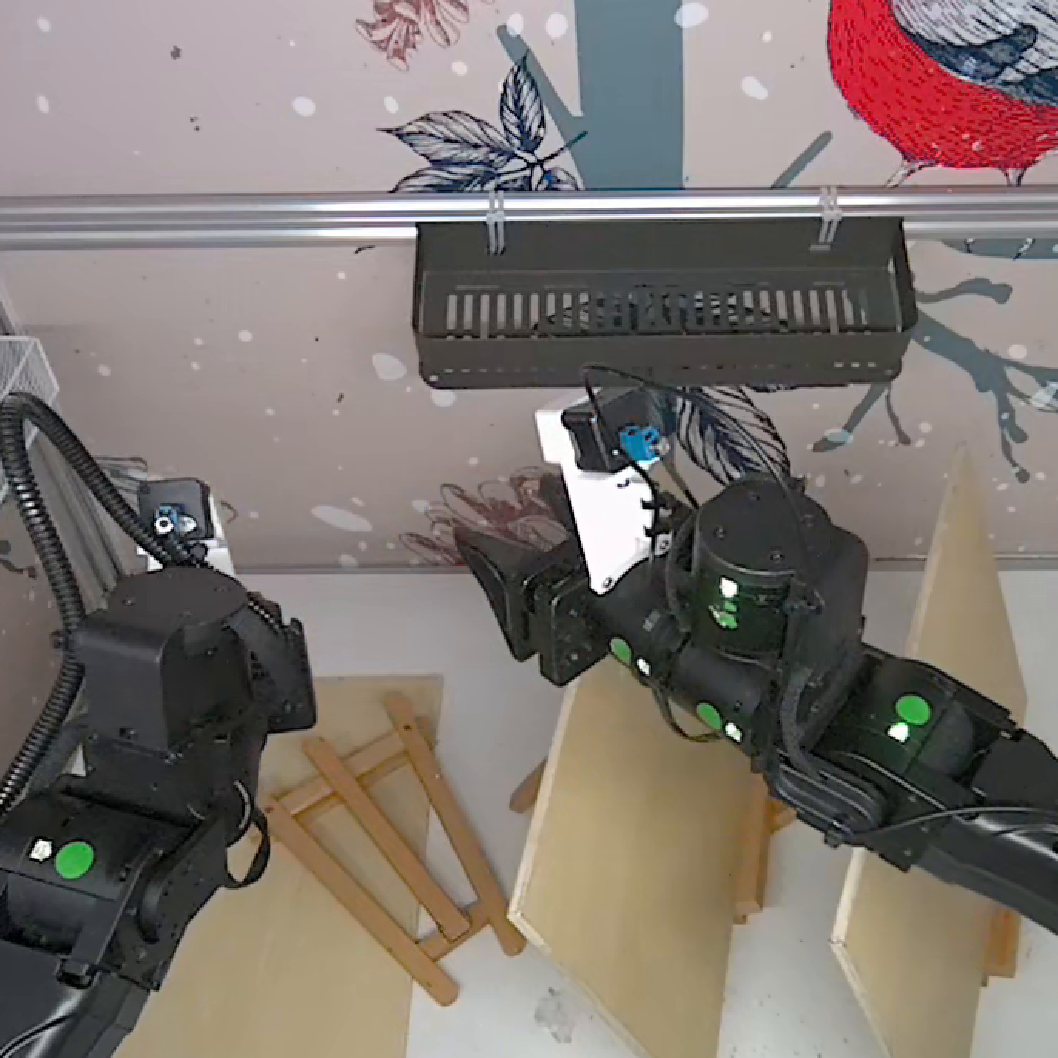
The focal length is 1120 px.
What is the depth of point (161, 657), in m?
0.451
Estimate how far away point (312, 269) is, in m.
1.008
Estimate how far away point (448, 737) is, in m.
1.079
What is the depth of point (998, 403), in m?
1.127
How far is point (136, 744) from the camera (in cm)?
47.3
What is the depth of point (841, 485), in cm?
120.0
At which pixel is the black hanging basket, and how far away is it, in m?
(489, 312), 0.949 m
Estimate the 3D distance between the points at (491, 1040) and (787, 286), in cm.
67.4
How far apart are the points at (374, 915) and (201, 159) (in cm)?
64.4
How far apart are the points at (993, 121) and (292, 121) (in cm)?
57.1
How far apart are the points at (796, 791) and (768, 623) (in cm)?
7.9
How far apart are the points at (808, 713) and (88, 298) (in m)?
0.857
